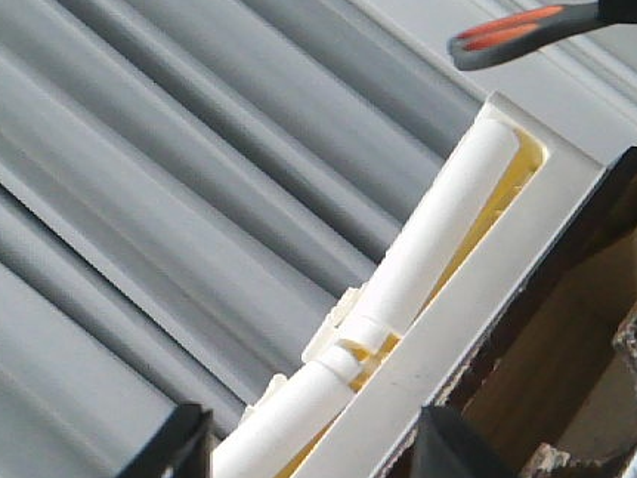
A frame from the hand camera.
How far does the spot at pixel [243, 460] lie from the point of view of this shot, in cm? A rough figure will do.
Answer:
31 cm or so.
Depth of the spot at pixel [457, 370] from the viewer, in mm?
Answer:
325 mm from the camera.
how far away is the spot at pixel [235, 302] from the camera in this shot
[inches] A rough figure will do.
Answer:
Close to 33 in.
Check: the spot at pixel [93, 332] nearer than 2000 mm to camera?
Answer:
yes
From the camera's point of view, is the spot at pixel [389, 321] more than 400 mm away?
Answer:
no
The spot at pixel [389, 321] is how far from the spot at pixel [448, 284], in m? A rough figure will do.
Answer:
Estimated: 0.03 m.
